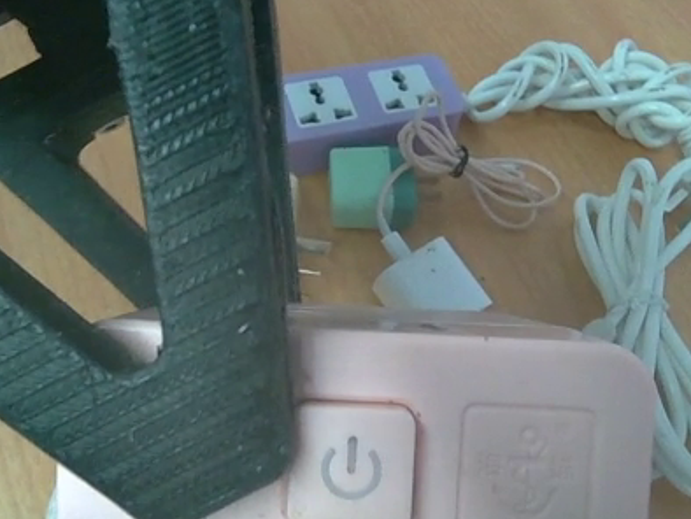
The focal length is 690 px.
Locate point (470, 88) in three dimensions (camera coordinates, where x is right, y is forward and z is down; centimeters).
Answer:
(8.0, 45.0, -10.9)

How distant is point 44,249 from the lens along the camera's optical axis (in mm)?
359

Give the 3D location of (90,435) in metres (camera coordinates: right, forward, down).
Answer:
(-0.024, 0.063, 0.017)

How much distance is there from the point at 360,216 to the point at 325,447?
0.303 meters

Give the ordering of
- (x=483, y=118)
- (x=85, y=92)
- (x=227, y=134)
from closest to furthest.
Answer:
(x=227, y=134) < (x=85, y=92) < (x=483, y=118)

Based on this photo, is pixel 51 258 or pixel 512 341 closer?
pixel 512 341

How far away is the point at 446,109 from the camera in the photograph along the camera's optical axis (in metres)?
0.394

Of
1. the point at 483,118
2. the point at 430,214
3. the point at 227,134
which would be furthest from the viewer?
the point at 483,118

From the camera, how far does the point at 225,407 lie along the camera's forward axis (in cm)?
6.4

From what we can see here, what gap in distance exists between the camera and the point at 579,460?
0.216 feet

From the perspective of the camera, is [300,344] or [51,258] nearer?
[300,344]

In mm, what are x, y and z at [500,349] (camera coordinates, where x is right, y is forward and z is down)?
(15, 67, 9)

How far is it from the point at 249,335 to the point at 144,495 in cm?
1.9

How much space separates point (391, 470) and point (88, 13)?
0.344ft

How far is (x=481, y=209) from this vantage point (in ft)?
1.302

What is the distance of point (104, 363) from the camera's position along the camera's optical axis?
0.208ft

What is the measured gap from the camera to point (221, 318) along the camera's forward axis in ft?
0.206

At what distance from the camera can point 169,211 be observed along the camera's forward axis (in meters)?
0.061

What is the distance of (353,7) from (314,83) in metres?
0.114

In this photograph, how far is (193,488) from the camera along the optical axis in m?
0.064

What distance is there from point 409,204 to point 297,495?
306mm

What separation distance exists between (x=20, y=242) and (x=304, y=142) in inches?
6.24

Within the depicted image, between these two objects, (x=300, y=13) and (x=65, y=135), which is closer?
(x=65, y=135)
